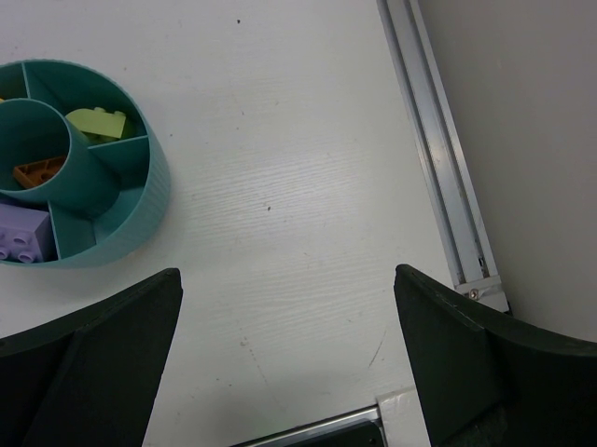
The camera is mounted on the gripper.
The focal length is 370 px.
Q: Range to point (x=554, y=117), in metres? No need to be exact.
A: 0.33
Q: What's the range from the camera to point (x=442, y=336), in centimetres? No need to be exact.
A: 10
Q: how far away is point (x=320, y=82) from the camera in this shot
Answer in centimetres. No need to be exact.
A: 39
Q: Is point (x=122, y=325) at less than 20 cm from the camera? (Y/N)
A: Y
